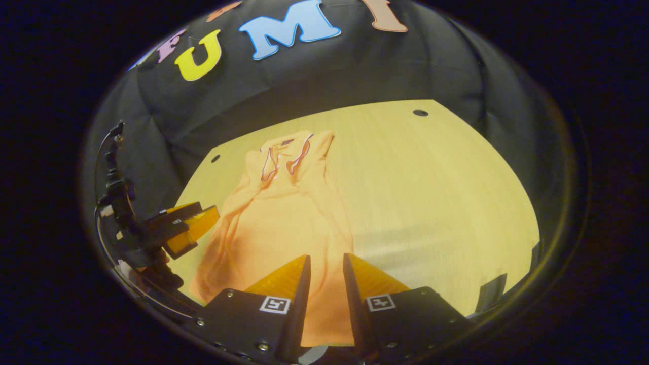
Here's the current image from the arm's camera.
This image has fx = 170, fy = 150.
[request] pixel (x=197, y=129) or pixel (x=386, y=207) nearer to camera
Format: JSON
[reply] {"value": "pixel (x=386, y=207)"}
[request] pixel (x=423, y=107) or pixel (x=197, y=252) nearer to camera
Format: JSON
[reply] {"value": "pixel (x=197, y=252)"}
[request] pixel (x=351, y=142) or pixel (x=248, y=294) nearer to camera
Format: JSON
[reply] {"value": "pixel (x=248, y=294)"}
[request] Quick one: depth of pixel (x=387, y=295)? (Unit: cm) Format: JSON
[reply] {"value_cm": 6.6}
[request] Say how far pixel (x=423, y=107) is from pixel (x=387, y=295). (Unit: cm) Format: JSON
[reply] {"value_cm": 66.0}
